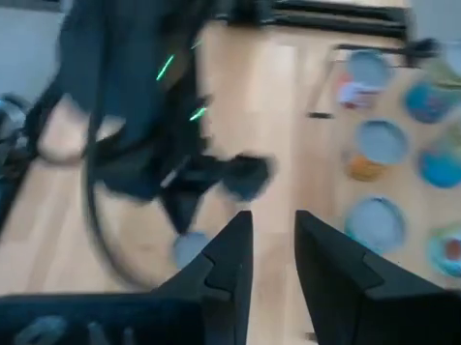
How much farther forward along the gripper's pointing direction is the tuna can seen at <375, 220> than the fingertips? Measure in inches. 8.9 in.
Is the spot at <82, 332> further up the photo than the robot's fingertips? Nope.
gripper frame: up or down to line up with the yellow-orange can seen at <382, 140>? Down.
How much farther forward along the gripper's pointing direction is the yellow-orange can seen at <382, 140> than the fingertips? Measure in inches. 10.9 in.
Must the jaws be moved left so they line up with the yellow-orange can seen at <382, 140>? Nope.
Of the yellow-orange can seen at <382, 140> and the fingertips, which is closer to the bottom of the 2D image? The fingertips.
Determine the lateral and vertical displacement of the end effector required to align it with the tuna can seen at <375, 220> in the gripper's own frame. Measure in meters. Right by 0.145 m; down by 0.126 m.
